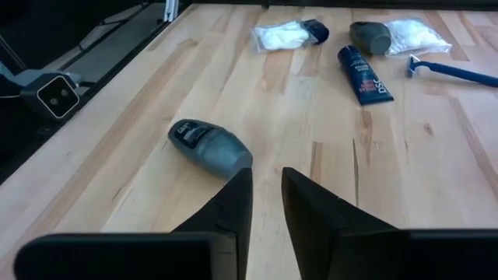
If you read the photo like a line of Hebrew text, does the blue tube come before or after the middle?
Before
Shifting the bottle at (210, 146) which way, right or left in the camera view, would widen the horizontal gap between it and the blue tube?
Left
